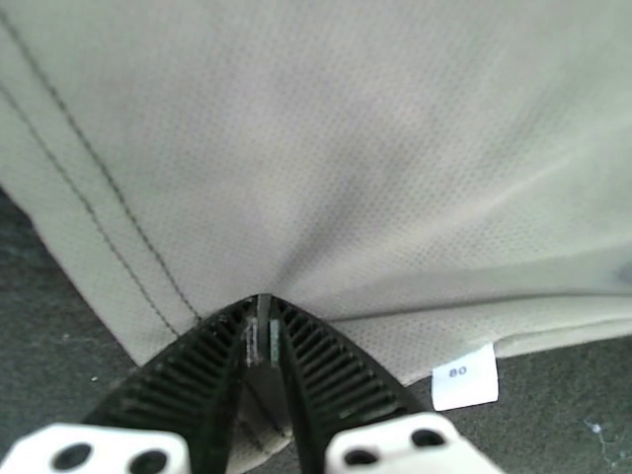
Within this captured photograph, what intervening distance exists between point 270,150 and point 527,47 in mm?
68

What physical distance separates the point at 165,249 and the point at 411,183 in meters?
0.070

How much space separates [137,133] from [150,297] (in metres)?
0.047

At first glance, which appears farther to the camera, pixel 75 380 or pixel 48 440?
pixel 75 380

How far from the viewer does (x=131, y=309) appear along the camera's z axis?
0.130 meters

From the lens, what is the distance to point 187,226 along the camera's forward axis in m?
0.124

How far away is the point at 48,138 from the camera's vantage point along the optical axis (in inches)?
4.43

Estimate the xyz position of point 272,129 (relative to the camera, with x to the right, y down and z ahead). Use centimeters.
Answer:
(-0.8, -2.6, 11.4)

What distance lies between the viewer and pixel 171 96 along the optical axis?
0.107 m

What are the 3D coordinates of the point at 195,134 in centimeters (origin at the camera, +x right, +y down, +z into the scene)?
(-2.7, -2.4, 11.1)

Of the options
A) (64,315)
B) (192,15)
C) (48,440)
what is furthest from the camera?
(64,315)

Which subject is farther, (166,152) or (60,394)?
(60,394)

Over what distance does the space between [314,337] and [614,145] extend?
0.098 meters

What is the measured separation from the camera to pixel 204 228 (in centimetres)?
12.5

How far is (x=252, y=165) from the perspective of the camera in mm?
117

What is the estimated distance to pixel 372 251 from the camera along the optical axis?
129mm

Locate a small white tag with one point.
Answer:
[464,375]

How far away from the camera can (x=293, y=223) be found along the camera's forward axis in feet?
0.409
